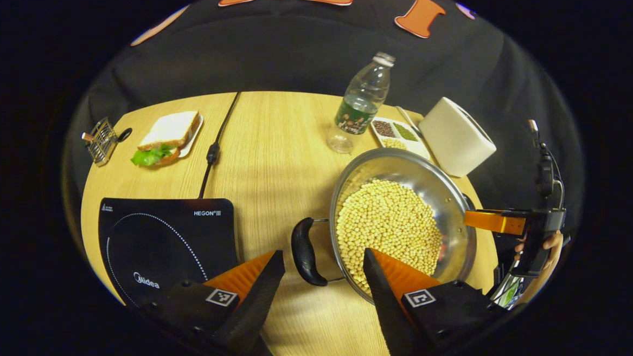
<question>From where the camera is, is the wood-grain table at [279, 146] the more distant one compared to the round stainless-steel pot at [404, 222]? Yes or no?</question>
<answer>Yes.</answer>
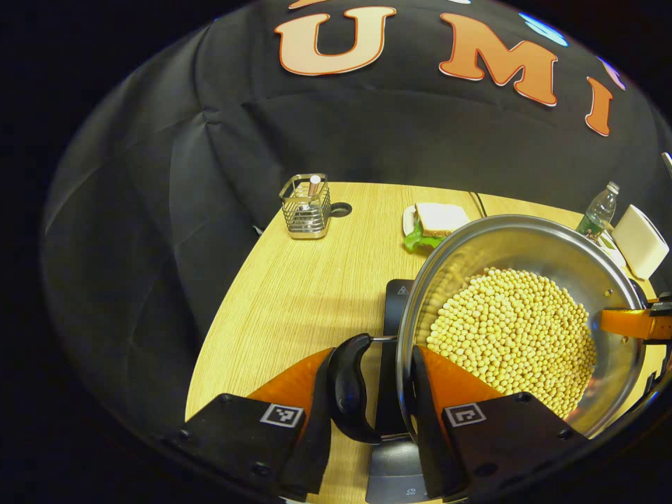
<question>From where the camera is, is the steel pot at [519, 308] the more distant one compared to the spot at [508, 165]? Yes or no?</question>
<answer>No.</answer>
